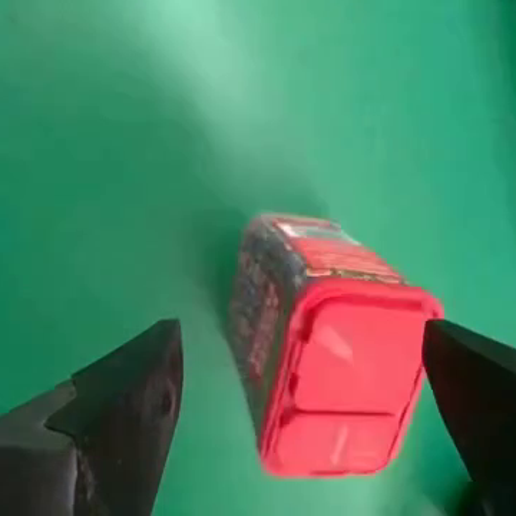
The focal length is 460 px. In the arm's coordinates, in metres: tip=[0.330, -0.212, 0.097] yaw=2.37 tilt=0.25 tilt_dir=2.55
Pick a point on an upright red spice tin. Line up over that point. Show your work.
Upright red spice tin: pixel (326, 340)
Going straight down, the gripper lands at: (286, 304)
Offset right in the image ≈ 0.008 m
Offset up in the image ≈ -0.007 m
Image right, in the arm's axes = (cos(yaw), sin(yaw)) = (cos(2.37), sin(2.37)) = (-0.717, 0.697)
Image up, in the arm's axes = (-sin(yaw), cos(yaw)) = (-0.697, -0.717)
Move = offset right × image right + offset up × image up = 0.008 × (-0.717, 0.697) + (-0.007) × (-0.697, -0.717) = (-0.001, 0.011) m
Target = tip + move = (0.330, -0.212) + (-0.001, 0.011) = (0.329, -0.201) m
Length of the move = √((-0.001)² + 0.011²) = 0.011 m
Lined up before moving (within 0.02 m)? 0.011 < 0.02, so yes
